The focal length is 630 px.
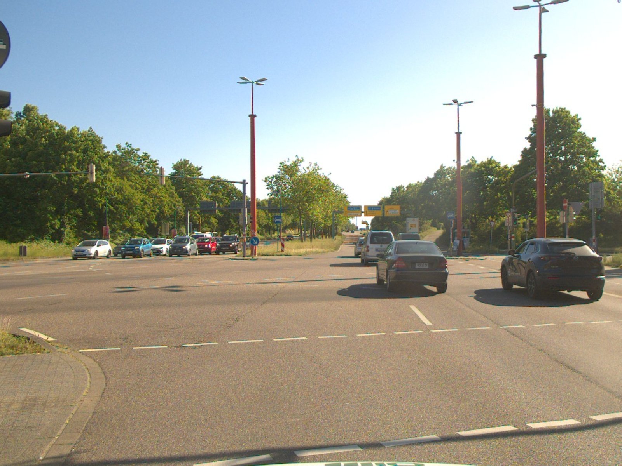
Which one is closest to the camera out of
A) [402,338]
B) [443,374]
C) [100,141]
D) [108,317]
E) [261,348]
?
[443,374]

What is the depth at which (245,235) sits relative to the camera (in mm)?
45733

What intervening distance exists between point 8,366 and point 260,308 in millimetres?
6187

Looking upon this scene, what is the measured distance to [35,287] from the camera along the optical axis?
64.1 feet

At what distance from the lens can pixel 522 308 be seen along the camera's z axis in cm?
1362

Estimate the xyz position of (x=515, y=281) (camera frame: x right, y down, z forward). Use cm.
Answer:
(592, 135, 1795)

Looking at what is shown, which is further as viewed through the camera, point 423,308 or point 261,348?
point 423,308

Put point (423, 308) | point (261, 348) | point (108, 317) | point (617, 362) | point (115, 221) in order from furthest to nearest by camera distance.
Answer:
point (115, 221), point (423, 308), point (108, 317), point (261, 348), point (617, 362)

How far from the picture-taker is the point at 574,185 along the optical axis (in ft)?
231

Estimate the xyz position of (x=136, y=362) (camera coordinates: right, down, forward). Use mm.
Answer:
(-2208, 1559, 8083)

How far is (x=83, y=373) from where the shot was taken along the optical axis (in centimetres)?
736

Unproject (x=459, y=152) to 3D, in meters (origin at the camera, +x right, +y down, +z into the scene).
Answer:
(12.79, -6.58, 53.44)

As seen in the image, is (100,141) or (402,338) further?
(100,141)

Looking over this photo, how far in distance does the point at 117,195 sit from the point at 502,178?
4486 cm

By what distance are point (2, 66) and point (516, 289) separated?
603 inches

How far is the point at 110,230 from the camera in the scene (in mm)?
71249

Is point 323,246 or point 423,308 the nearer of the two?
point 423,308

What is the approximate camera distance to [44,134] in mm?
64470

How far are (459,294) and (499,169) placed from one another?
188 feet

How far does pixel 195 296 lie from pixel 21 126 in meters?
74.9

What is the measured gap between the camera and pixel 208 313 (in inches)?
501

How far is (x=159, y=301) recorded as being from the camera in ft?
50.1

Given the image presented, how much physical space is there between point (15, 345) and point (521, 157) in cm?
6661
